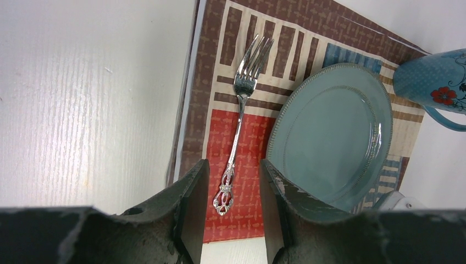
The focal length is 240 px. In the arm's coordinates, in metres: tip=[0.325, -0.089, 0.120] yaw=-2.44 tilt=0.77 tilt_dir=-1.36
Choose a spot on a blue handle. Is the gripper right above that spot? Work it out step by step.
Blue handle: at (449, 124)
Going straight down, the gripper lands at: (190, 129)
Gap right in the image ≈ 0.374 m
Gap up in the image ≈ -0.016 m, ignoring height (the point only appears above the landing spot because of the viewpoint)
Image right, in the arm's axes = (cos(yaw), sin(yaw)) = (cos(-2.44), sin(-2.44)) = (-0.764, -0.645)
Image up, in the arm's axes = (-sin(yaw), cos(yaw)) = (0.645, -0.764)
Move = gap right × image right + gap up × image up = 0.374 × (-0.764, -0.645) + (-0.016) × (0.645, -0.764) = (-0.296, -0.229) m
New position = tip + move = (0.325, -0.089) + (-0.296, -0.229) = (0.029, -0.318) m
Length of the move = √((-0.296)² + (-0.229)²) = 0.374 m
Lined up (within 0.02 m)? 0.374 ≥ 0.02, so no
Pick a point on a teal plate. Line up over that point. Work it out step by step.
Teal plate: at (329, 146)
Going straight down, the gripper lands at: (190, 129)
Gap right in the image ≈ 0.190 m
Gap up in the image ≈ -0.040 m
Image right, in the arm's axes = (cos(yaw), sin(yaw)) = (cos(-2.44), sin(-2.44)) = (-0.764, -0.645)
Image up, in the arm's axes = (-sin(yaw), cos(yaw)) = (0.645, -0.764)
Move = gap right × image right + gap up × image up = 0.190 × (-0.764, -0.645) + (-0.040) × (0.645, -0.764) = (-0.171, -0.092) m
New position = tip + move = (0.325, -0.089) + (-0.171, -0.092) = (0.154, -0.181) m
Length of the move = √((-0.171)² + (-0.092)²) = 0.194 m
Lined up already (within 0.02 m)? 0.194 ≥ 0.02, so no
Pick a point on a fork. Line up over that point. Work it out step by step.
Fork: at (253, 61)
Going straight down, the gripper lands at: (190, 129)
Gap right in the image ≈ 0.071 m
Gap up in the image ≈ 0.068 m
Image right, in the arm's axes = (cos(yaw), sin(yaw)) = (cos(-2.44), sin(-2.44)) = (-0.764, -0.645)
Image up, in the arm's axes = (-sin(yaw), cos(yaw)) = (0.645, -0.764)
Move = gap right × image right + gap up × image up = 0.071 × (-0.764, -0.645) + 0.068 × (0.645, -0.764) = (-0.010, -0.098) m
New position = tip + move = (0.325, -0.089) + (-0.010, -0.098) = (0.315, -0.187) m
Length of the move = √((-0.010)² + (-0.098)²) = 0.099 m
Lined up already (within 0.02 m)? 0.099 ≥ 0.02, so no
